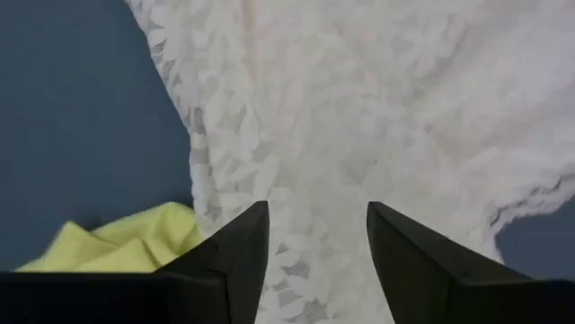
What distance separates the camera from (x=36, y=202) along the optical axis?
0.218 meters

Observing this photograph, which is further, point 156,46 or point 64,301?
point 156,46

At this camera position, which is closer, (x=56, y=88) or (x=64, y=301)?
(x=64, y=301)

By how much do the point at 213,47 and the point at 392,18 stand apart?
12.2 cm

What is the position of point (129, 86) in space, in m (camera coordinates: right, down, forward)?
(-0.115, -0.055, 0.209)

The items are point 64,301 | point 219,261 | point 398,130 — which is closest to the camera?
point 64,301

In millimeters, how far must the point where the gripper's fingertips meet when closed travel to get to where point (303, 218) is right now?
94

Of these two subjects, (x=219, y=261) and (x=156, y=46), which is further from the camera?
(x=156, y=46)

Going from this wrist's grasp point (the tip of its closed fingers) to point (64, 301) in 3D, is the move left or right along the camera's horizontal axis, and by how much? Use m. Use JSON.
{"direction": "left", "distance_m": 0.038}

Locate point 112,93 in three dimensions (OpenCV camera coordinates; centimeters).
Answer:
(-12.8, -5.1, 21.0)

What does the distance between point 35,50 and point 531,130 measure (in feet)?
1.169

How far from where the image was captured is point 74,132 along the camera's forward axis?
0.214m

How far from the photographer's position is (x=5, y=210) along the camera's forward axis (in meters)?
0.219

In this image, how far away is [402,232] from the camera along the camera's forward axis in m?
0.079

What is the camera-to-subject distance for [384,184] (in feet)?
0.655

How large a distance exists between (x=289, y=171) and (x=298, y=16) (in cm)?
10.5

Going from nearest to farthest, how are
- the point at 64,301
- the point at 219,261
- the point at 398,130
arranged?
the point at 64,301 < the point at 219,261 < the point at 398,130

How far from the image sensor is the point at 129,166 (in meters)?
0.212

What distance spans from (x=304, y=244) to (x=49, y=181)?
195 millimetres

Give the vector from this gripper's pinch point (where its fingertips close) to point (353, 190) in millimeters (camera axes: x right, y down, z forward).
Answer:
(34, 0, 93)

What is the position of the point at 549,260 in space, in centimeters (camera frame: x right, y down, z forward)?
(17.6, 6.6, 19.6)

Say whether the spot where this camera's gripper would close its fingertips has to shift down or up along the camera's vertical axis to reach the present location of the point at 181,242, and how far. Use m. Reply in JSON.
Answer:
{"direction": "down", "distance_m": 0.036}

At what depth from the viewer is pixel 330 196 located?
0.202m

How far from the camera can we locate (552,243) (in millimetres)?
195

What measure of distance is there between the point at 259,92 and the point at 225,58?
3.1 centimetres

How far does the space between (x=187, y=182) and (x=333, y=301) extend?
0.133 meters

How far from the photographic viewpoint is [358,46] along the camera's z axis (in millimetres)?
199
